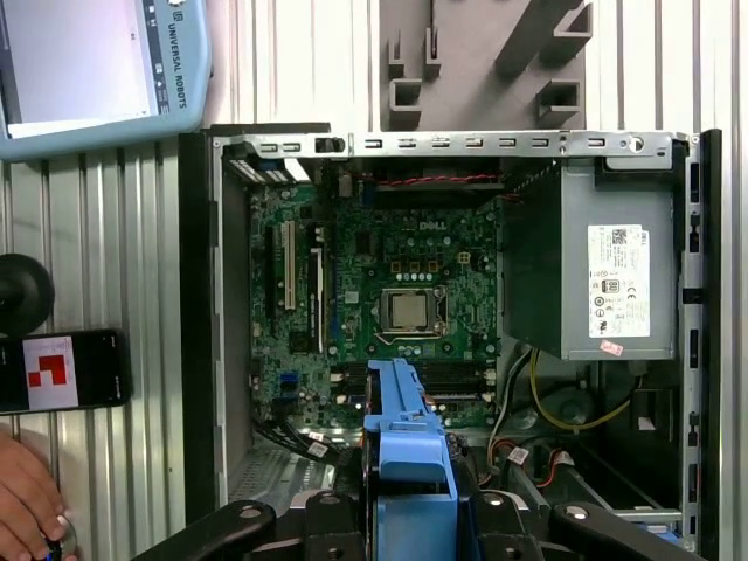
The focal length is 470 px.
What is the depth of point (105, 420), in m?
0.48
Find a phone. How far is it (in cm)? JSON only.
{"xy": [61, 371], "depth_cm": 46.5}
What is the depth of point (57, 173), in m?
0.47
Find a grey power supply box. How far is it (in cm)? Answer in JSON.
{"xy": [590, 277], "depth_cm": 31.8}
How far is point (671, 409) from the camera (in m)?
0.32
